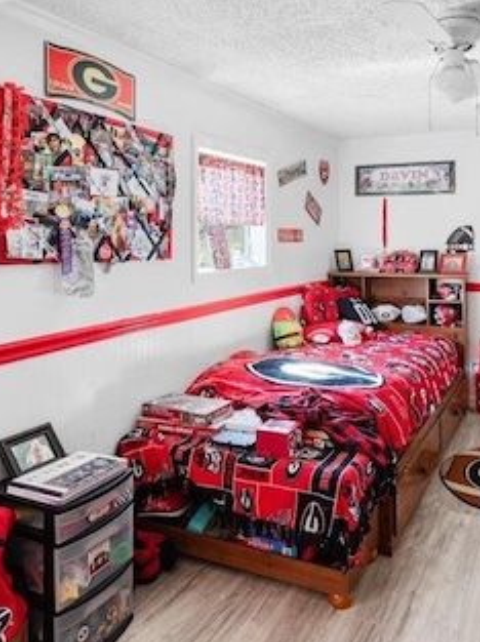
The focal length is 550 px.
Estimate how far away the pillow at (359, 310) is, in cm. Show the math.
Edges: (337, 306), (375, 317)
Real size ≈ 33.3 cm
Apparent size = √((375 - 337)² + (317 - 306)²) = 40 px
Depth = focal length · real size / apparent size = 550 · 33.3 / 40 = 457.9 cm
